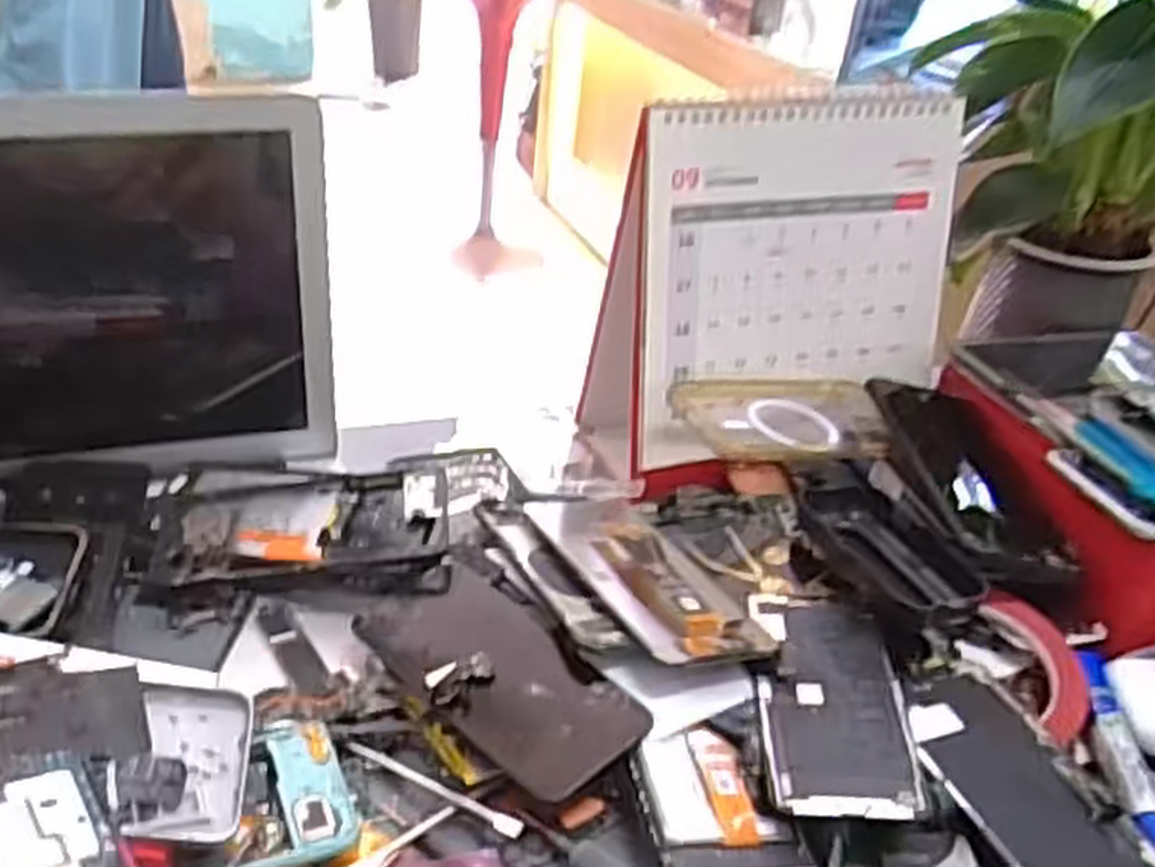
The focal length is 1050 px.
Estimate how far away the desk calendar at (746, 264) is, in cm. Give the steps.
Edges: (713, 102), (713, 482)
Real size ≈ 23.6 cm
Size in pixels = 482 - 102 = 380 px
Distance = focal length · real size / size in pixels = 1050 · 23.6 / 380 = 65.2 cm
